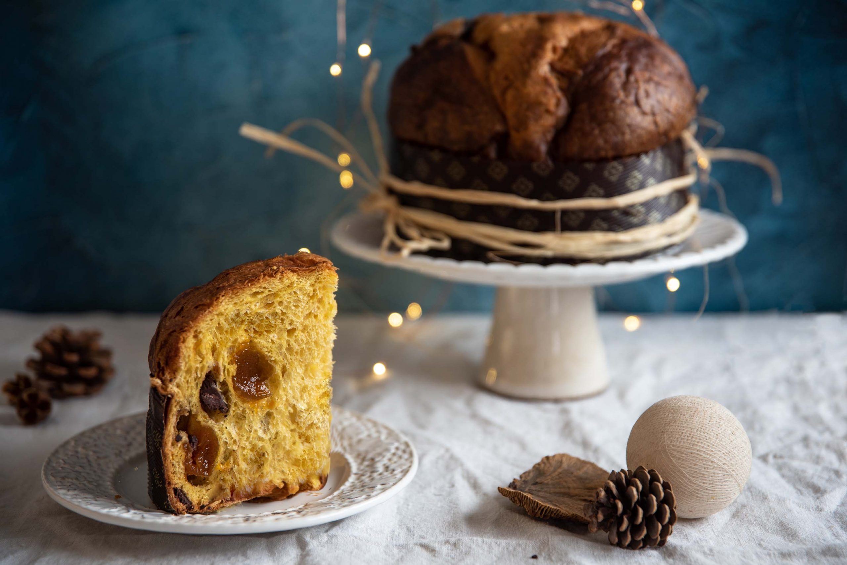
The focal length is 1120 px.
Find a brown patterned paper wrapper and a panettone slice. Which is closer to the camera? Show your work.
Brown patterned paper wrapper: at (540, 189), depth: about 64.9 cm
Panettone slice: at (243, 387), depth: about 55.0 cm
Depths: 55.0 < 64.9
Answer: panettone slice
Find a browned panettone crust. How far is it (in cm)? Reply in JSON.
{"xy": [541, 88], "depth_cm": 64.2}
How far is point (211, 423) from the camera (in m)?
0.54
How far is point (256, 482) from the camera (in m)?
0.56
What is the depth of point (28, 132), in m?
0.82
